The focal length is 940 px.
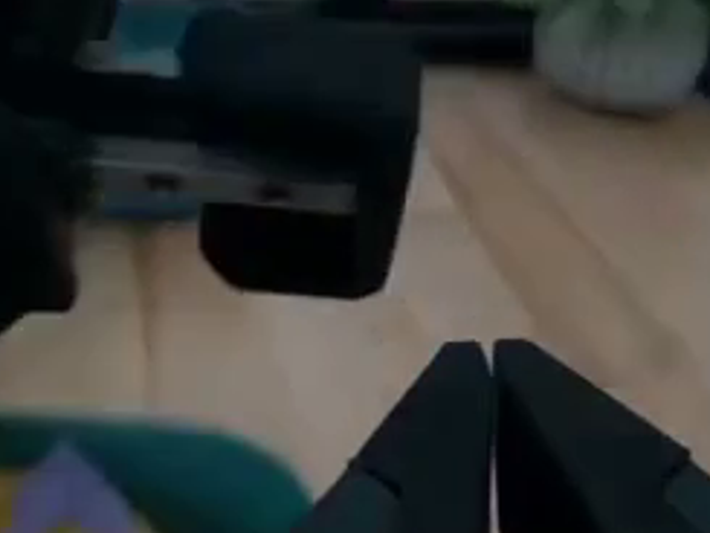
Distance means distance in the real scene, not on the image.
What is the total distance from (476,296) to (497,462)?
260mm

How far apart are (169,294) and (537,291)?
13.6 centimetres

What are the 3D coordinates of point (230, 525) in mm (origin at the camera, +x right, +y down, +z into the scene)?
(-24, 49, 182)

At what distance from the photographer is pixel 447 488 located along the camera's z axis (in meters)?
0.071

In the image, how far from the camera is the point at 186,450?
0.189 metres

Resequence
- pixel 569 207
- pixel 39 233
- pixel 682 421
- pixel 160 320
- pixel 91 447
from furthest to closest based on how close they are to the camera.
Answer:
pixel 569 207 → pixel 160 320 → pixel 682 421 → pixel 91 447 → pixel 39 233

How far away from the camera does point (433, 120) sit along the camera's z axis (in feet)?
1.574

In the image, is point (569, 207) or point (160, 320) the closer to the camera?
point (160, 320)

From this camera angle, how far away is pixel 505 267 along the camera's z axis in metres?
0.366

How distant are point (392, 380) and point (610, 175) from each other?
19.4 centimetres

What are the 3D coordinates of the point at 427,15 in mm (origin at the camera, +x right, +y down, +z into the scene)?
(43, -149, 551)

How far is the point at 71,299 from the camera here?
18.0cm

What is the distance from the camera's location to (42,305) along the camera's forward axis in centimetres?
18.0

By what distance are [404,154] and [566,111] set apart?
379 millimetres

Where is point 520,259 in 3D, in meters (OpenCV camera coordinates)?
(0.066, -0.003, 0.373)

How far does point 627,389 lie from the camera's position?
0.309 m

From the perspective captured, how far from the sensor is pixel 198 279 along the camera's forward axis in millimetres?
345

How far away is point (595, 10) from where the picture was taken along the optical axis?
45.4 centimetres

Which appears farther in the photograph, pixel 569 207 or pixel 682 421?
pixel 569 207

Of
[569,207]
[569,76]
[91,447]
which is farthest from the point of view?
[569,76]

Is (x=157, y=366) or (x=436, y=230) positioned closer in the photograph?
(x=157, y=366)

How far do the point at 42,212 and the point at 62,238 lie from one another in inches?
0.42

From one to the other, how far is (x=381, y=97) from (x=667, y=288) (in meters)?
0.251
